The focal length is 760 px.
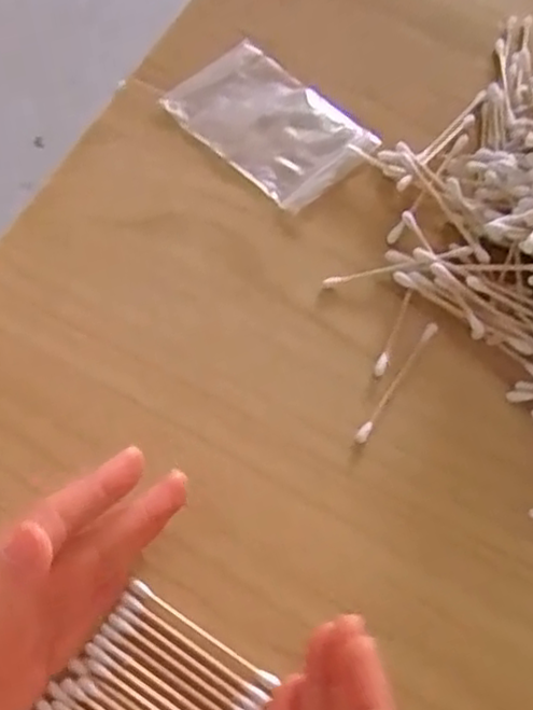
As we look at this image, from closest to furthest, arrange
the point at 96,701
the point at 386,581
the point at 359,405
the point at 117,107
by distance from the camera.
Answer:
the point at 96,701, the point at 386,581, the point at 359,405, the point at 117,107

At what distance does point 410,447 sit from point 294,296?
0.089 metres

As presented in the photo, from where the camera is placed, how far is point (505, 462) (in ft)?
1.123

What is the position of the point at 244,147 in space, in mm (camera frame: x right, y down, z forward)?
(-12, -104, 405)

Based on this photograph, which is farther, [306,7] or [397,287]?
[306,7]

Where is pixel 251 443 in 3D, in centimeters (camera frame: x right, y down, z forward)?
(-0.7, 3.9, 33.3)

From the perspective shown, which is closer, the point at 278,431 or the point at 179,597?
the point at 179,597

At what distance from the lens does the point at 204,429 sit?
0.335 m

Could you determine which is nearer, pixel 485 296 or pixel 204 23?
pixel 485 296

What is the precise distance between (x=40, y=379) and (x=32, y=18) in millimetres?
955

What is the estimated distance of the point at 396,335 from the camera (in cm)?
36.5

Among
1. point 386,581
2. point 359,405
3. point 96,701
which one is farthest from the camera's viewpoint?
point 359,405

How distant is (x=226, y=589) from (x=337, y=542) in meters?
0.051

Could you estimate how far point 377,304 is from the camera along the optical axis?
37.3 centimetres

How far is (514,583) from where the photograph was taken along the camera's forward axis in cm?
31.9

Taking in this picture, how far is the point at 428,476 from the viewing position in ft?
1.103

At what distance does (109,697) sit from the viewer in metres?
0.275

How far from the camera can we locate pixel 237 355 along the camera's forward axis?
35.4 cm

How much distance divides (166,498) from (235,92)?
0.784ft

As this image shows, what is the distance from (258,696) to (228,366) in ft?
0.471

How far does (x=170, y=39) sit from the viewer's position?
430 millimetres

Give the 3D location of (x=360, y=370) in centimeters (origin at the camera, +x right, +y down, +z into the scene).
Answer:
(4.2, 0.8, 35.7)

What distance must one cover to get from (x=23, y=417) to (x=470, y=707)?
0.220 meters
